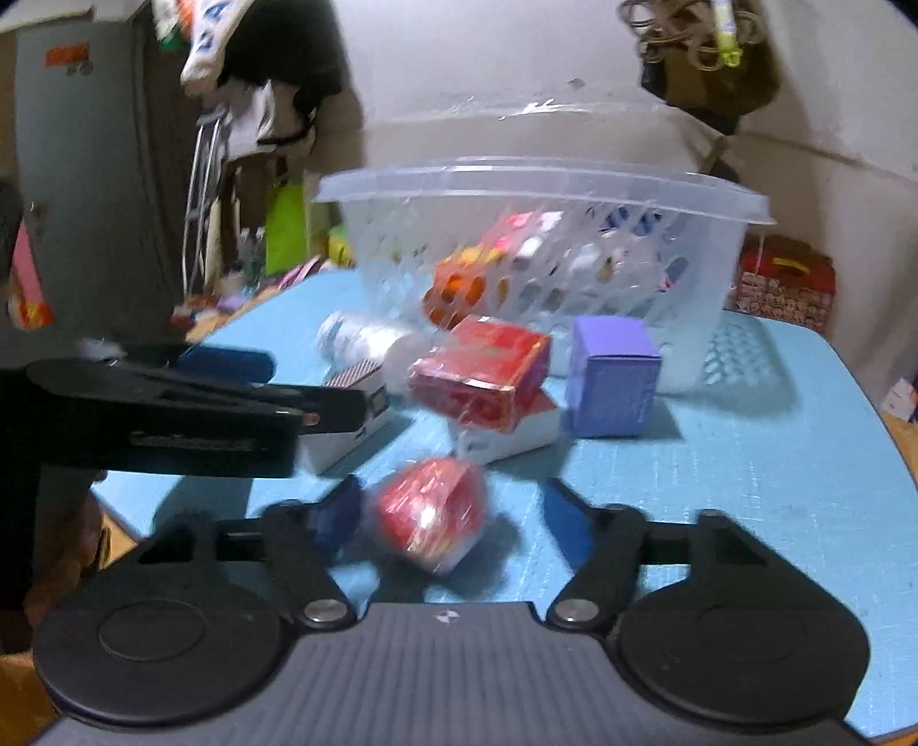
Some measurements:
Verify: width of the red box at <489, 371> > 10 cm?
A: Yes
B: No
B
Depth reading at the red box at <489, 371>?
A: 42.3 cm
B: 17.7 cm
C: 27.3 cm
B
